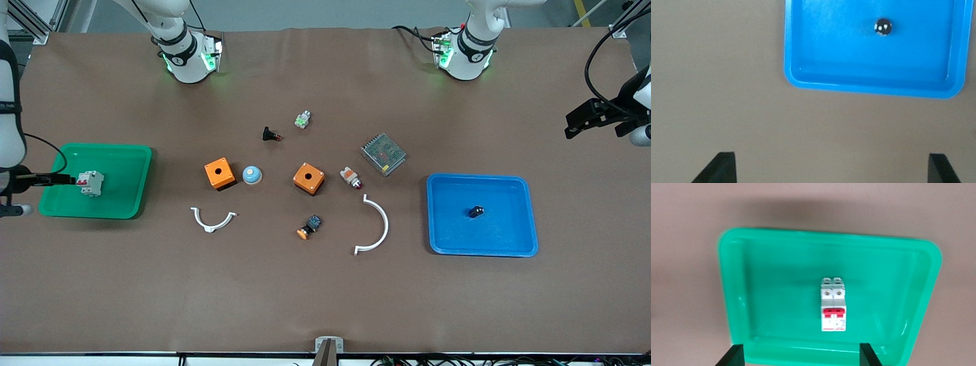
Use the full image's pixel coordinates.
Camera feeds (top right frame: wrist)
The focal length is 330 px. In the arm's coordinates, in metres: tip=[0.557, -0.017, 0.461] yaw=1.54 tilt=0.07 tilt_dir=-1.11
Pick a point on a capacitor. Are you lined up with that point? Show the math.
Capacitor: pixel (881, 25)
Where the gripper would land: (861, 51)
Offset right in the image ≈ 0.037 m
Offset up in the image ≈ 0.051 m
Image right, in the arm's axes = (cos(yaw), sin(yaw)) = (cos(1.54), sin(1.54)) = (0.031, 1.000)
Image up, in the arm's axes = (-sin(yaw), cos(yaw)) = (-1.000, 0.031)
Move = offset right · image right + offset up · image up = 0.037 · (0.031, 1.000) + 0.051 · (-1.000, 0.031) = (-0.050, 0.039) m
Target = tip + move = (0.557, -0.017) + (-0.050, 0.039) = (0.507, 0.022) m
Distance to move = √((-0.050)² + 0.039²) = 0.063 m
Lined up (within 0.02 m)? 0.063 ≥ 0.02, so no
